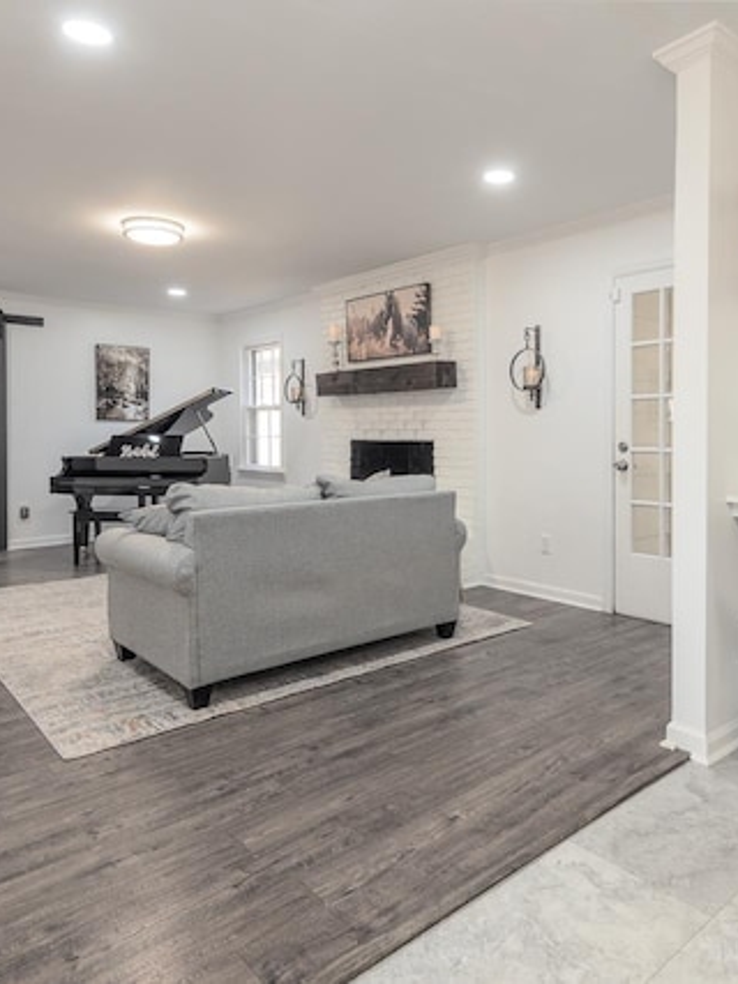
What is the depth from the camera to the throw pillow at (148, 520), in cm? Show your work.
Opposite edges: (121, 513), (172, 523)
Real size across the view ≈ 23.0 cm
Apparent size = √((172 - 121)² + (523 - 513)²) = 52 px
Focal length ≈ 740 px
Distance from the camera = focal length · real size / apparent size = 740 · 23.0 / 52 = 327.3 cm
